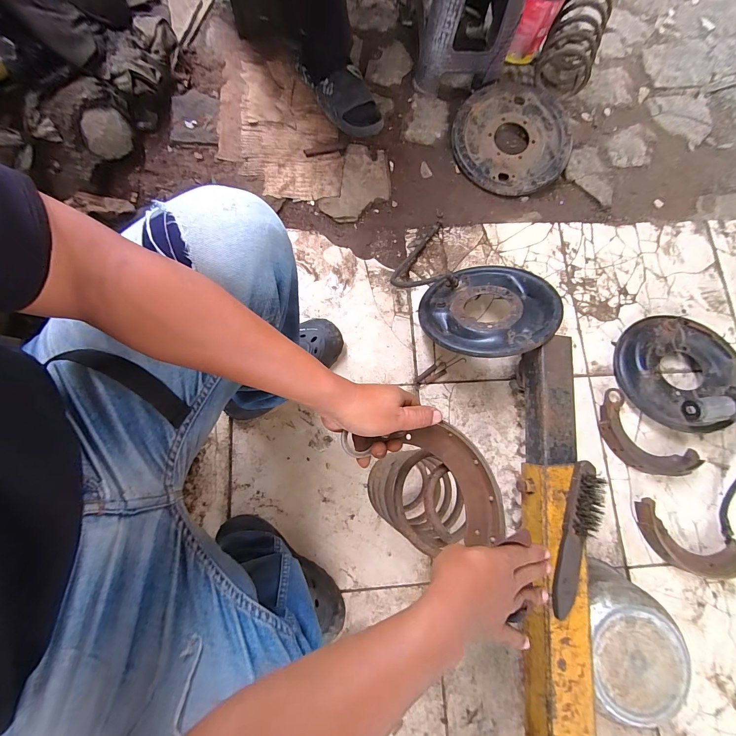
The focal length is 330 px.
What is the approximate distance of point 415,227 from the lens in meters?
0.82

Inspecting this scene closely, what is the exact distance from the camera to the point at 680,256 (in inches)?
32.21

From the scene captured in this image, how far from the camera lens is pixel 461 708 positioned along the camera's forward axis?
2.002ft

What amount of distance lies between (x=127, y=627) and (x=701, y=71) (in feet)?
5.60

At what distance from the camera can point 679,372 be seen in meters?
0.76

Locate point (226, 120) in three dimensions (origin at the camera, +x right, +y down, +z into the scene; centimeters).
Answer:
(-35.3, -61.5, 81.2)

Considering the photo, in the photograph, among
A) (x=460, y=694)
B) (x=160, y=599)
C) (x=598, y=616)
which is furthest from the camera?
(x=460, y=694)

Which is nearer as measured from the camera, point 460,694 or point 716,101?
point 460,694

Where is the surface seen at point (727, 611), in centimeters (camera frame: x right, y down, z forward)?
(71.2, 48.2, 64.7)

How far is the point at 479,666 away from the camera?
2.058 ft

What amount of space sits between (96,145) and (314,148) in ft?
1.53

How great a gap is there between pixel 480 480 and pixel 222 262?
1.177 feet

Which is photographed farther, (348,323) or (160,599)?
(348,323)

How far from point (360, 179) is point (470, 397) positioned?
1.955ft

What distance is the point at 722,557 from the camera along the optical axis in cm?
65.2

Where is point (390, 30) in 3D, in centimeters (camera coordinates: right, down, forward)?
(6.3, -95.0, 91.8)

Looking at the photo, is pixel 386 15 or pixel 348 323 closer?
pixel 348 323

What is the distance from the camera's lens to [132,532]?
31.0 centimetres

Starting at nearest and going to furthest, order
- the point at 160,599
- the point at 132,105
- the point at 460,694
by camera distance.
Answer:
the point at 160,599 < the point at 460,694 < the point at 132,105

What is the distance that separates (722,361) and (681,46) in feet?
3.19

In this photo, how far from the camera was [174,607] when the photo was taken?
296mm

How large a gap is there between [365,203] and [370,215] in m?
0.03

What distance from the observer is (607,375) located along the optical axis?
0.75 m
